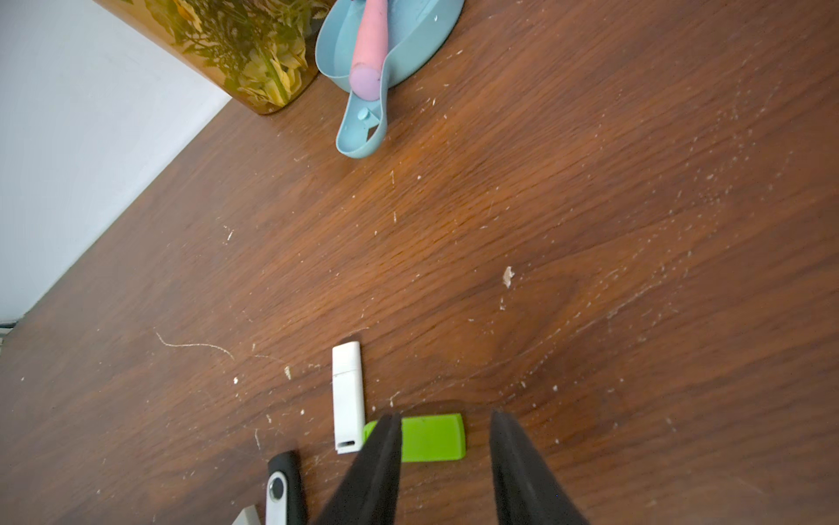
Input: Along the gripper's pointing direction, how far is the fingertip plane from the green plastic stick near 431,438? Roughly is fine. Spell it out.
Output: thirty-three millimetres
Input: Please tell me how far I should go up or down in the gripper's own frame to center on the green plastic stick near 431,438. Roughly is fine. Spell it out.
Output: fifty millimetres down
